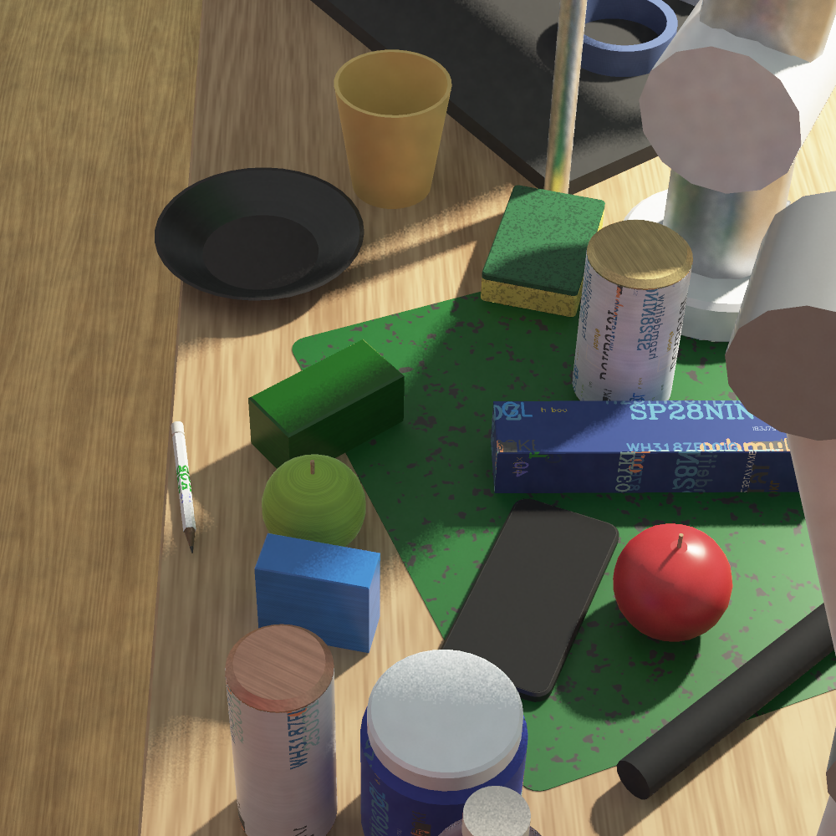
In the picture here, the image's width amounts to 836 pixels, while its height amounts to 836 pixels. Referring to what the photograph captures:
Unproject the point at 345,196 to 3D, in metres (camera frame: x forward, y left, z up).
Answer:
(1.312, 0.053, 0.161)

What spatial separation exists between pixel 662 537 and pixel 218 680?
267 millimetres

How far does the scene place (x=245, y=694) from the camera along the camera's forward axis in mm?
864

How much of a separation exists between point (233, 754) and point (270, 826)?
47 mm

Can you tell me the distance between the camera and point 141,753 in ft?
6.167

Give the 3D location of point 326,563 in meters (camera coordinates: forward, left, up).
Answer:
(1.018, 0.052, -0.082)

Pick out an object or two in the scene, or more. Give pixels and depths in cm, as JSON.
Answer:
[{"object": "can", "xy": [282, 731], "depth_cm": 87.2}, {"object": "cup", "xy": [392, 142], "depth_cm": 128.5}]

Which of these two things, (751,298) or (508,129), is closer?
(751,298)

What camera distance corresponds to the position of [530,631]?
1051 mm

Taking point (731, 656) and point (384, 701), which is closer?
point (384, 701)

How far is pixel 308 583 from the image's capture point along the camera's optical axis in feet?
3.328

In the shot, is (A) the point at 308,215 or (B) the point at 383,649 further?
(A) the point at 308,215

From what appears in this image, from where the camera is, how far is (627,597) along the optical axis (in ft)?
3.381

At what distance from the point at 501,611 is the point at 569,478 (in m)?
0.112

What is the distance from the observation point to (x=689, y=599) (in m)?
1.015

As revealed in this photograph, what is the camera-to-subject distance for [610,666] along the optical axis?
104.4 centimetres

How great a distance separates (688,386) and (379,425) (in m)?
0.213

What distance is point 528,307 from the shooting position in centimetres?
125.8
